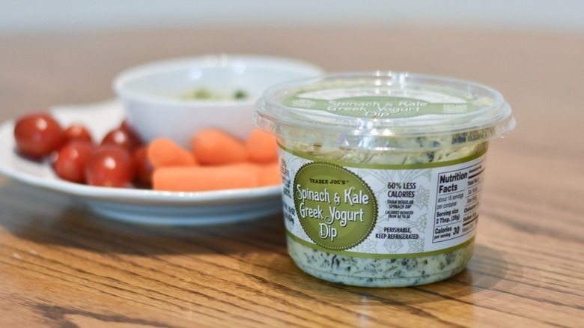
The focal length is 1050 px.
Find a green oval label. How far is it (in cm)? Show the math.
Location: (334, 205)
Endpoints: (302, 165), (362, 240)
Apparent size = √((362 − 302)² + (240 − 165)²) = 96 px
Real size ≈ 4.2 cm
Depth = focal length × real size / apparent size = 1050 × 4.2 / 96 = 45.9 cm
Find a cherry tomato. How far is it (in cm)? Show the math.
Location: (38, 135)
Endpoints: (14, 135), (64, 135)
Apparent size = 64 − 14 = 50 px
Real size ≈ 2.7 cm
Depth = focal length × real size / apparent size = 1050 × 2.7 / 50 = 56.7 cm
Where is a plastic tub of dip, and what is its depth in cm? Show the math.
Location: (382, 173)
Endpoints: (283, 189), (512, 128)
Apparent size = √((512 − 283)² + (189 − 128)²) = 237 px
Real size ≈ 10.3 cm
Depth = focal length × real size / apparent size = 1050 × 10.3 / 237 = 45.6 cm
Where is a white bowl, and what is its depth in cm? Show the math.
Location: (194, 75)
Endpoints: (125, 108), (323, 70)
Apparent size = √((323 − 125)² + (108 − 70)²) = 202 px
Real size ≈ 12.5 cm
Depth = focal length × real size / apparent size = 1050 × 12.5 / 202 = 65.0 cm
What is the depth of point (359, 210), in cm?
45.2
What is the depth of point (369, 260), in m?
0.457
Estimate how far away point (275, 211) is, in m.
0.556
